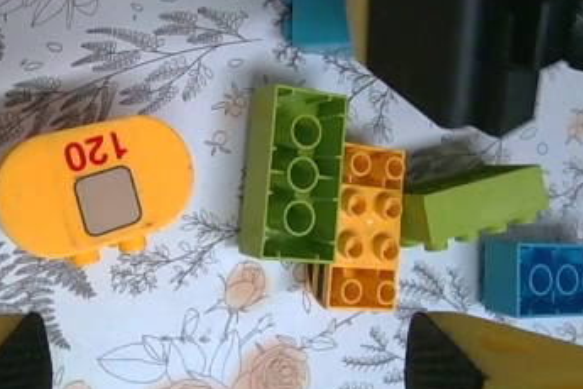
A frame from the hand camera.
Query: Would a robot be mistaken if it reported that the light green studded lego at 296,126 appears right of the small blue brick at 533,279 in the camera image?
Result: yes
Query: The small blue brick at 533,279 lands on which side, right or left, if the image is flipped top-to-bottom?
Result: right
